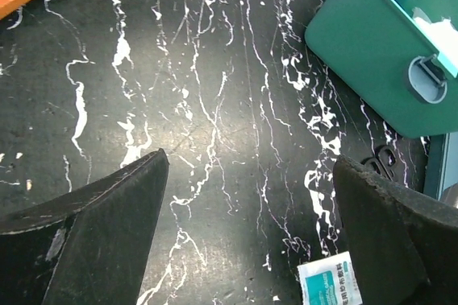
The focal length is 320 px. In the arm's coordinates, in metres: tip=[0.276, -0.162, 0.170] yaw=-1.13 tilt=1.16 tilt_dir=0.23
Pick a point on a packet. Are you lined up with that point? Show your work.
Packet: pixel (328, 281)
Where the gripper would land, going straight down: (175, 180)
Offset right in the picture ≈ 0.164 m
Offset up in the picture ≈ -0.100 m
Picture right, in the arm's axes = (cos(yaw), sin(yaw)) = (cos(-1.13), sin(-1.13)) = (0.427, -0.904)
Picture up, in the arm's axes = (-sin(yaw), cos(yaw)) = (0.904, 0.427)
Move = offset right * picture right + offset up * picture up = 0.164 * (0.427, -0.904) + (-0.100) * (0.904, 0.427) = (-0.020, -0.191) m
Goal = tip + move = (0.276, -0.162) + (-0.020, -0.191) = (0.256, -0.353) m
Distance to move = sqrt((-0.020)^2 + (-0.191)^2) = 0.192 m
Lined up (within 0.02 m)? 0.192 >= 0.02, so no
